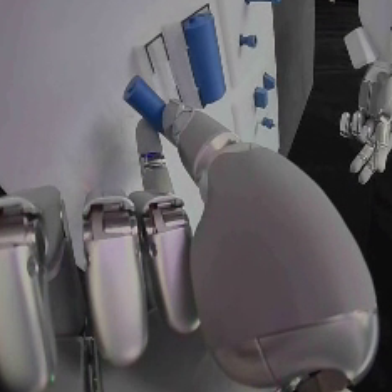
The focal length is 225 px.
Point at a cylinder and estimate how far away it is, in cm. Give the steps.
Location: (202, 55)
Opposite edges: (189, 59), (219, 53)
Span in pixels = √((219 − 189)² + (59 − 53)²) = 31 px
Real span ≈ 2.5 cm
Depth = focal length × real span / span in pixels = 225 × 2.5 / 31 = 18.1 cm
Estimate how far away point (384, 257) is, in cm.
69.2
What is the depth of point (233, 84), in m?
0.272
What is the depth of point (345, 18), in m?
1.886
